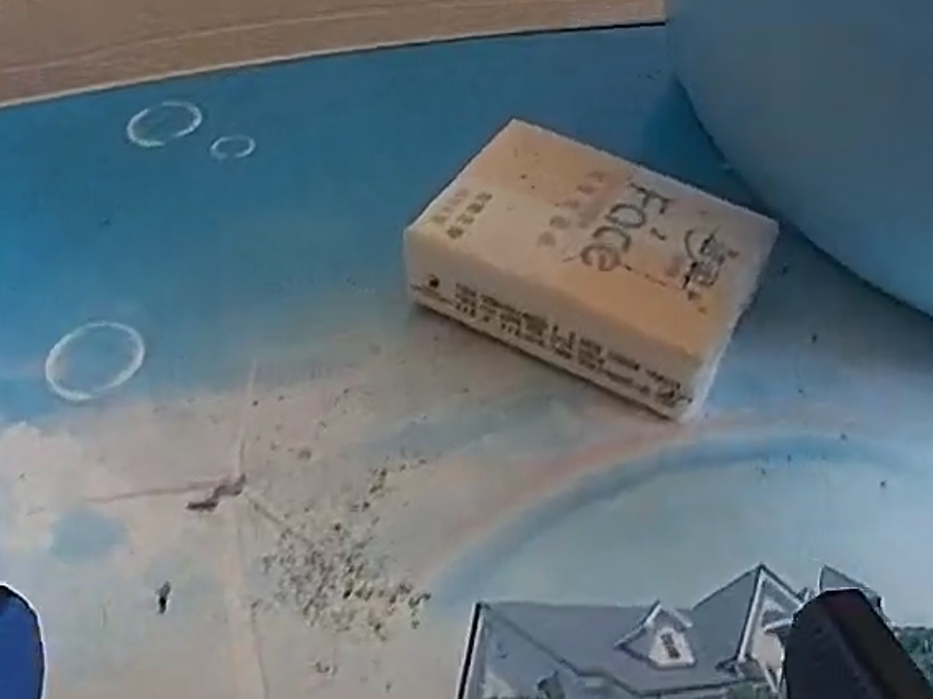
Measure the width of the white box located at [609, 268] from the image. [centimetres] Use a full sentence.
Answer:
Measured across, the white box located at [609, 268] comes to 6.1 cm.
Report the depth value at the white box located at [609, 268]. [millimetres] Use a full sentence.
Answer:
Looking through the camera, the white box located at [609, 268] is about 183 mm away.
